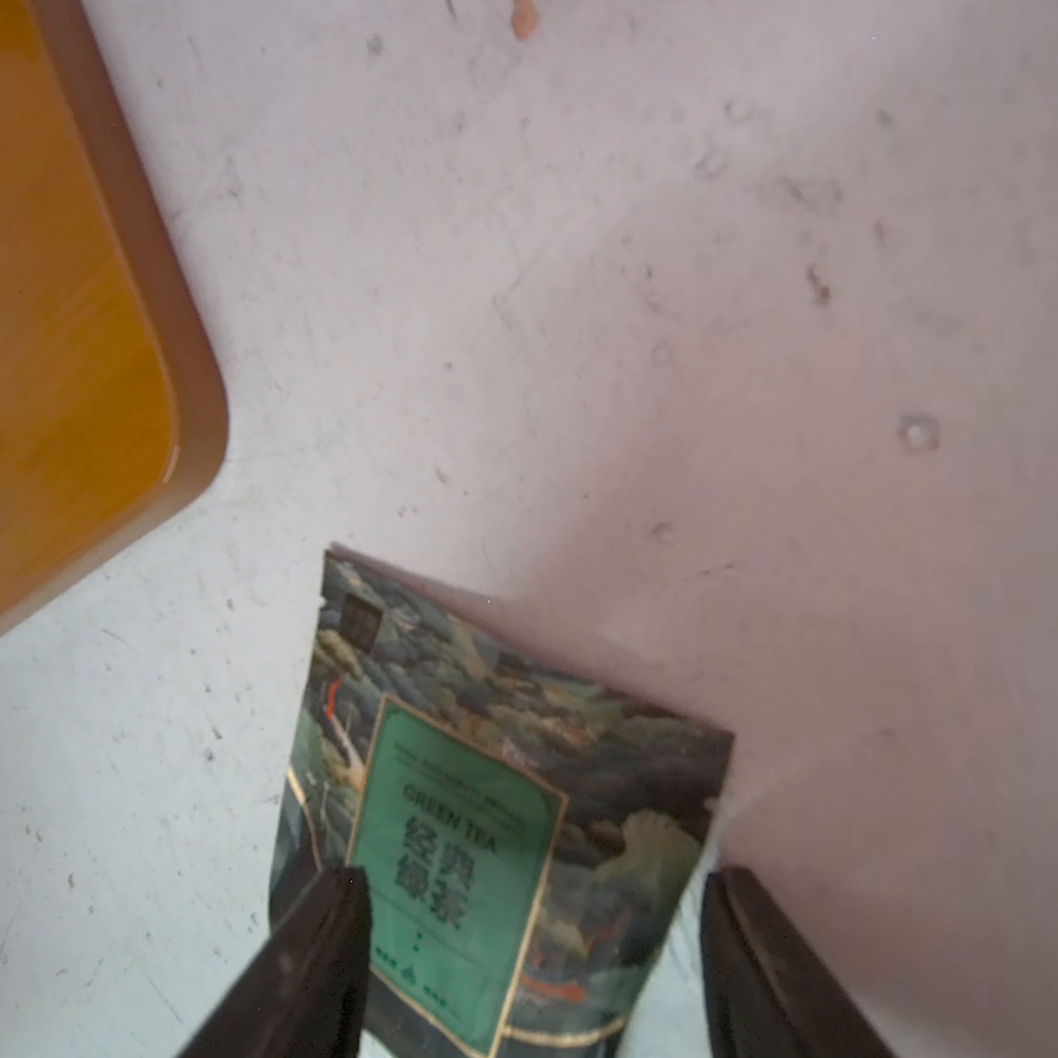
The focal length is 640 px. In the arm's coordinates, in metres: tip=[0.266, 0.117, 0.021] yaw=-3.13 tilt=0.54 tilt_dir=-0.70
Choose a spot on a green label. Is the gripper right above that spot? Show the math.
Green label: pixel (454, 823)
Going straight down, the gripper lands at: (569, 880)
Error right in the picture ≈ -0.021 m
Error up in the picture ≈ 0.003 m
Picture right, in the arm's axes = (cos(yaw), sin(yaw)) = (cos(-3.13), sin(-3.13)) = (-1.000, -0.012)
Picture up, in the arm's axes = (-sin(yaw), cos(yaw)) = (0.012, -1.000)
Move = error right · picture right + error up · picture up = -0.021 · (-1.000, -0.012) + 0.003 · (0.012, -1.000) = (0.021, -0.003) m
Goal = tip + move = (0.266, 0.117) + (0.021, -0.003) = (0.287, 0.114) m
Length of the move = √(0.021² + (-0.003)²) = 0.021 m
Lined up (within 0.02 m)? 0.021 ≥ 0.02, so no
